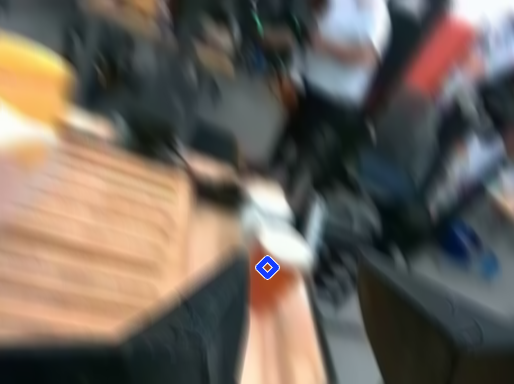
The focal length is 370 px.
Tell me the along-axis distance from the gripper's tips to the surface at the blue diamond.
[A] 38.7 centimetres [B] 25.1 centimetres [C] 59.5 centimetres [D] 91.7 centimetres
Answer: A
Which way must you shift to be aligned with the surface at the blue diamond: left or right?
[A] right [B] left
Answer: B
